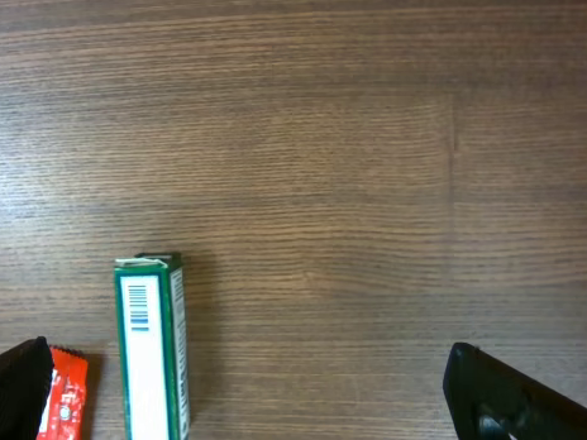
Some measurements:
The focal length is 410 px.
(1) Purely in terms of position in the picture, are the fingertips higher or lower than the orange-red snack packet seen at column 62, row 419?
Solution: higher
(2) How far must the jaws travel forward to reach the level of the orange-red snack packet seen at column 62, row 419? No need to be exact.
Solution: 3 inches
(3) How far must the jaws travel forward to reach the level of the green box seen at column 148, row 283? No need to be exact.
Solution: 3 inches
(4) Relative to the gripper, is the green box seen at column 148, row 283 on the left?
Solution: yes
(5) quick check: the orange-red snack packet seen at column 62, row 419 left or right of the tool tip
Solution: left
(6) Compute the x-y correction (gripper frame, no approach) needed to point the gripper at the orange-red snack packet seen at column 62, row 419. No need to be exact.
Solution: 4 inches to the left, then 5 inches down
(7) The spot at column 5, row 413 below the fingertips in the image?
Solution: yes
